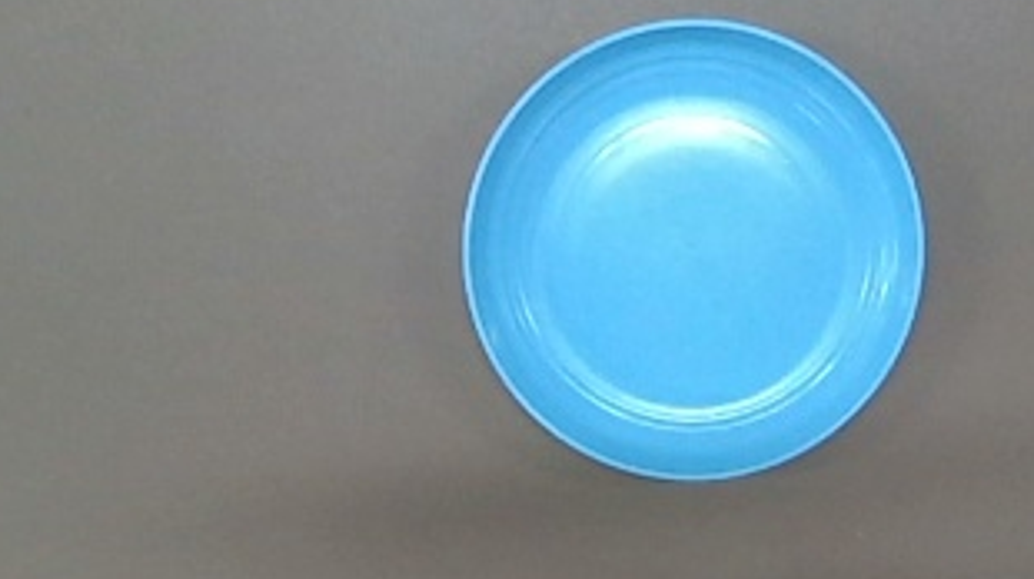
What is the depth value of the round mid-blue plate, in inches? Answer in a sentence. The range from the camera to the round mid-blue plate is 22.4 inches.
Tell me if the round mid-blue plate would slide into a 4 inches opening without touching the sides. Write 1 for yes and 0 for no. 0
